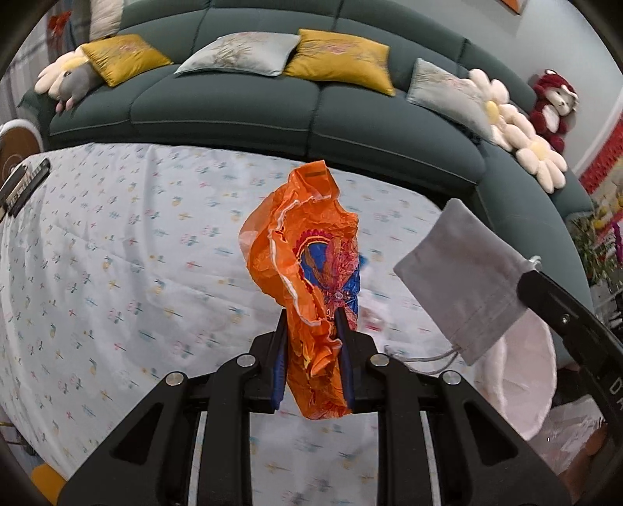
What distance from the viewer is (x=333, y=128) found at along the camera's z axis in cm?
68.5

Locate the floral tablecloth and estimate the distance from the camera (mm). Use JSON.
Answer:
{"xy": [116, 233], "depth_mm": 249}

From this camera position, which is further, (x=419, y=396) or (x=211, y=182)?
(x=211, y=182)

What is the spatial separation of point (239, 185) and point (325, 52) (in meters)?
0.793

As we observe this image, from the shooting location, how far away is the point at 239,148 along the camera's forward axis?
77.0cm

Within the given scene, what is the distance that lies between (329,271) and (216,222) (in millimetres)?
209

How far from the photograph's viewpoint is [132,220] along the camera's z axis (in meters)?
0.264

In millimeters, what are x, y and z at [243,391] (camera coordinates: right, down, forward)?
(-22, 44, 65)

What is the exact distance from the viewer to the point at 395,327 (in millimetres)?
262

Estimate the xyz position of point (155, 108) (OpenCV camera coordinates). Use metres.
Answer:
(-0.552, -0.510, 0.595)

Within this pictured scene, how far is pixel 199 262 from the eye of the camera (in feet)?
0.851

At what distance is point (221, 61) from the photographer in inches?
24.46

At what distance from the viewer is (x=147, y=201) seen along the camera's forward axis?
0.286m

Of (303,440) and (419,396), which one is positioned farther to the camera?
(303,440)

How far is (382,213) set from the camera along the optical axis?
0.358m

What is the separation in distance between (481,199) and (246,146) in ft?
2.901

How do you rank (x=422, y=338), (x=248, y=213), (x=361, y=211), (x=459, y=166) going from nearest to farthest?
(x=422, y=338) < (x=248, y=213) < (x=361, y=211) < (x=459, y=166)

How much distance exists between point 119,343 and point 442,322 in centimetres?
30.4
